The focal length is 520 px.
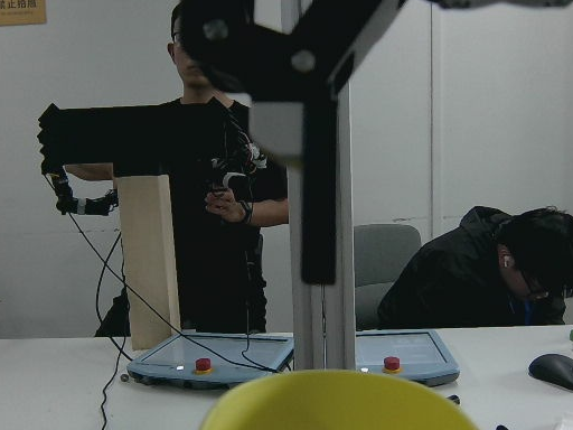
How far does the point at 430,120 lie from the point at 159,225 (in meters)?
1.60

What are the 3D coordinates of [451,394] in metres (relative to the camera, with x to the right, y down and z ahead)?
(0.286, 0.311, 0.886)

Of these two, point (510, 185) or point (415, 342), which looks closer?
point (415, 342)

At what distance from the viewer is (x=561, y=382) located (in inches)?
35.37

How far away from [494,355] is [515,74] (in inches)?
66.33

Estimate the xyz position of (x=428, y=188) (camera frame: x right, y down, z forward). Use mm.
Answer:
(657, -122, 2417)

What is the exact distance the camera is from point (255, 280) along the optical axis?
153.9 centimetres

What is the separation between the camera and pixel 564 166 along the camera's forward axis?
2.37m

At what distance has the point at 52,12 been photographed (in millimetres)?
2351

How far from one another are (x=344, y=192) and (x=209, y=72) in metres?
0.28

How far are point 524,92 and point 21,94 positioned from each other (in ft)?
7.47

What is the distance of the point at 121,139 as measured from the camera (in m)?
1.14

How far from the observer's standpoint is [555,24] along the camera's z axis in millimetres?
2296

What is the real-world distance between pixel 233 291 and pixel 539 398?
849 millimetres

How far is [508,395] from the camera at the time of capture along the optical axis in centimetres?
87.3

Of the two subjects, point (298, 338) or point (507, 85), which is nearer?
point (298, 338)

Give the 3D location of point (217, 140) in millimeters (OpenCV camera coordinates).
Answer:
(-148, -160, 1133)

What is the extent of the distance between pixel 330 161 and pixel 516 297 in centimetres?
135.0

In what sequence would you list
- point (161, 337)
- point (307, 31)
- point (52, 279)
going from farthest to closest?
1. point (52, 279)
2. point (161, 337)
3. point (307, 31)

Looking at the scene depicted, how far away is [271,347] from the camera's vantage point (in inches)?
42.09

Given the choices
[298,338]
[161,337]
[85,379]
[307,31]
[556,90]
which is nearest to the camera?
[307,31]

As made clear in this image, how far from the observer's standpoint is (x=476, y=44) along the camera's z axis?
2326 millimetres

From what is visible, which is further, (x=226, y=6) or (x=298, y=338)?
(x=298, y=338)
